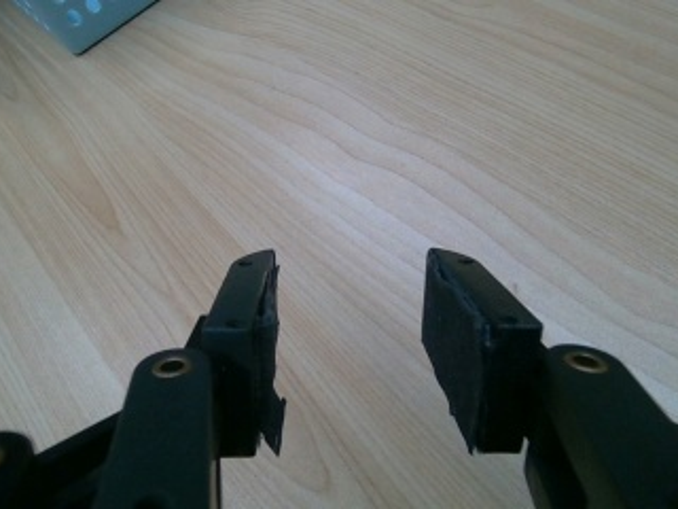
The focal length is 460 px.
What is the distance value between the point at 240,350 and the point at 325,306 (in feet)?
0.391

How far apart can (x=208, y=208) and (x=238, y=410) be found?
16.1 centimetres

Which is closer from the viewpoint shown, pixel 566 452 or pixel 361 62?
pixel 566 452

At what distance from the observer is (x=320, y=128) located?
0.236 m

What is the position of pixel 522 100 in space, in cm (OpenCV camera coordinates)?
(8.9, -7.5, 22.9)

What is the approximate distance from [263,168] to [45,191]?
12.2cm

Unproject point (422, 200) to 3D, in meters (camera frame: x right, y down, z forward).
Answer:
(0.037, -0.024, 0.209)

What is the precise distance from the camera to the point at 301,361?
0.592 ft

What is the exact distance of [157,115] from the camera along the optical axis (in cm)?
25.7

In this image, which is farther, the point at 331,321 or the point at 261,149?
the point at 261,149

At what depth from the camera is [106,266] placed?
212 millimetres

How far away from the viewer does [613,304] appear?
0.178 metres

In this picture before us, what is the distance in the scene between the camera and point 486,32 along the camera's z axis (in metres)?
0.254

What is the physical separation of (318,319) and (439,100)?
129mm

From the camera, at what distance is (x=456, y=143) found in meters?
0.221

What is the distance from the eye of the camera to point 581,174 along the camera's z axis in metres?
0.206

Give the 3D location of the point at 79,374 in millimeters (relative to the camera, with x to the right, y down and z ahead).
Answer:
(-110, 51, 188)

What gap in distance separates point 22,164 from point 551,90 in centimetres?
28.8

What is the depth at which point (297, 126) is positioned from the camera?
23.9 cm

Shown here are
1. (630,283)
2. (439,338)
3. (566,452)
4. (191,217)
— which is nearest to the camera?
(566,452)

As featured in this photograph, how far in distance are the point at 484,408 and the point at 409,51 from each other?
22.6 cm

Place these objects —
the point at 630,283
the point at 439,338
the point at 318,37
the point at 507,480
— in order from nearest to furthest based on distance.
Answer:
1. the point at 439,338
2. the point at 507,480
3. the point at 630,283
4. the point at 318,37

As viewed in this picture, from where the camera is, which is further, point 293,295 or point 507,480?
point 293,295
